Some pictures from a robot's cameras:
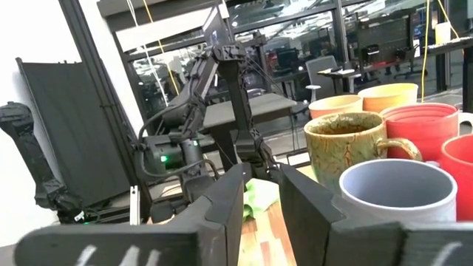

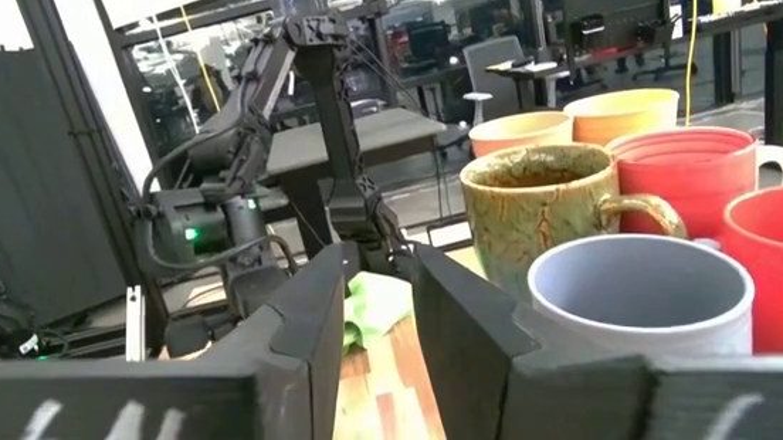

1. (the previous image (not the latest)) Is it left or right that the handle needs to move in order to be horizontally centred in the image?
Left
